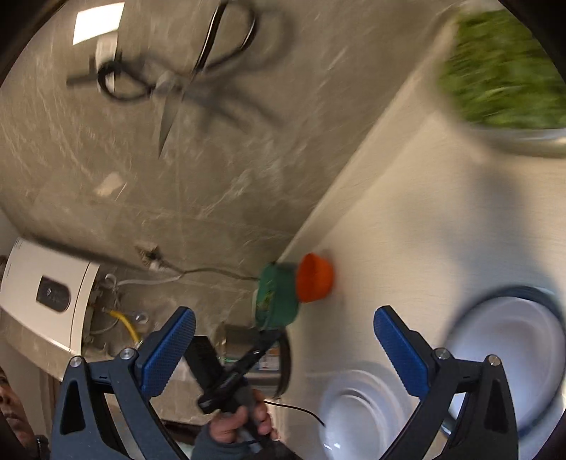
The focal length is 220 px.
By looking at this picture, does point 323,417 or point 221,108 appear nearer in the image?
point 221,108

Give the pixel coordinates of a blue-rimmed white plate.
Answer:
(513, 354)

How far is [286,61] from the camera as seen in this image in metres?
0.199

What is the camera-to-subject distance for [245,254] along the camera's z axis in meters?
0.643

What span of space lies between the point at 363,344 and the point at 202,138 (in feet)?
1.400

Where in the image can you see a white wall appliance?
(46, 294)

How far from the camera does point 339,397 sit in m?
0.315

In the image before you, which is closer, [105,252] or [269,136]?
[269,136]

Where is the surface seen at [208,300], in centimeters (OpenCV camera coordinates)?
(-30.9, 24.3, 85.1)

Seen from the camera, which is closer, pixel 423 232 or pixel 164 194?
pixel 423 232

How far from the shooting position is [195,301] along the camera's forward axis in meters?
0.827

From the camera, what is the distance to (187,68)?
0.194 m

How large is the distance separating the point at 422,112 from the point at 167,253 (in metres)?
0.742

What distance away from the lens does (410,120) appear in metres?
0.246

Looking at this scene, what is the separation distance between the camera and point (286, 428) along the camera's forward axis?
18.55 inches

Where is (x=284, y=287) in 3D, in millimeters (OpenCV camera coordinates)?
(9, 123, 590)

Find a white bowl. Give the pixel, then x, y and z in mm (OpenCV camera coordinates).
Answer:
(357, 407), at (127, 274, 268)

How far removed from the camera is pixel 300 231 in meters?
0.536

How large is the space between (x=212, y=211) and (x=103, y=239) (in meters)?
0.458

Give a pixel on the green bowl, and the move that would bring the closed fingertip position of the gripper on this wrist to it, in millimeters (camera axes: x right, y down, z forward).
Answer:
[278, 297], offset (-11, 111, 442)

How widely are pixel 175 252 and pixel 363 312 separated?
56.7 cm
